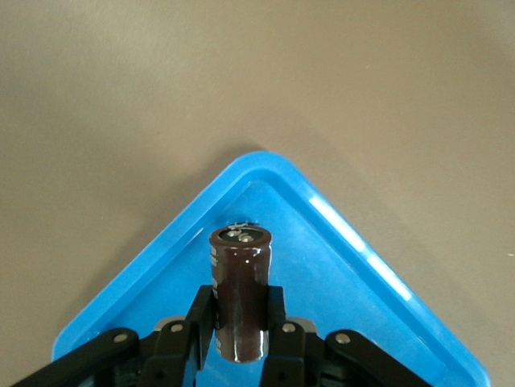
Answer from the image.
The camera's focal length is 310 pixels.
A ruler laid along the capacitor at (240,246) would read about 6.7 centimeters.
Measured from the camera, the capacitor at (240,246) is 14.0 centimeters away.
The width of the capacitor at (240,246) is 2.6 centimeters.
